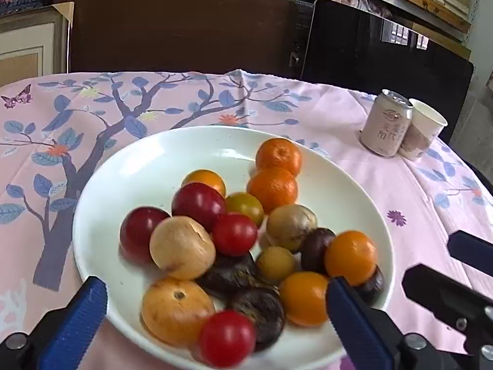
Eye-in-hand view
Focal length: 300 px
If a detector's box slid from the paper cup onto the red tomato at [226, 339] by mistake, did it slide left or right?
Answer:
Left
Suppose a person claims the orange at [350, 256] is closer to the lens than the paper cup. Is that person right or wrong?
Answer:
Right
Turning the picture 90 degrees clockwise into portrait, which half would hold the paper cup, the top or bottom?
Answer:
Bottom
If a depth image from this camera shows near things brighter, would the orange at [350, 256] appear darker than the paper cup?
Answer:
No
In standard pixel coordinates, does the orange at [350, 256] have a smaller x-coordinate than the tan round fruit at [181, 245]?
Answer:
No
Suppose the camera faces due south. Is the red tomato at [226, 339] on the east or west side of the orange at [350, 256]?
Answer:
East
